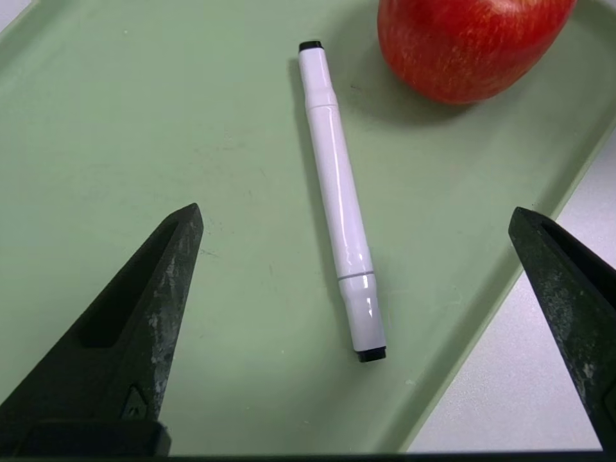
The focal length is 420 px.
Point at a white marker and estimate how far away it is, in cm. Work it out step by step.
Position in the image: (350, 251)
Opposite edges: (306, 42), (374, 359)
Size in the image = √((374 − 306)² + (359 − 42)²) = 324 px
True size ≈ 15.0 cm
Distance = focal length × true size / size in the image = 420 × 15.0 / 324 = 19.4 cm
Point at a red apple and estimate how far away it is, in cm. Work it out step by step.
Position in the image: (462, 45)
Opposite edges: (382, 51), (545, 51)
Size in the image = 545 − 382 = 163 px
True size ≈ 6.4 cm
Distance = focal length × true size / size in the image = 420 × 6.4 / 163 = 16.5 cm
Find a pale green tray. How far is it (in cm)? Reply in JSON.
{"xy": [119, 116], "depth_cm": 20.6}
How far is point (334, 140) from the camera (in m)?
0.189
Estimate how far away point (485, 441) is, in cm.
18.1
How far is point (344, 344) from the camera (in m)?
0.186
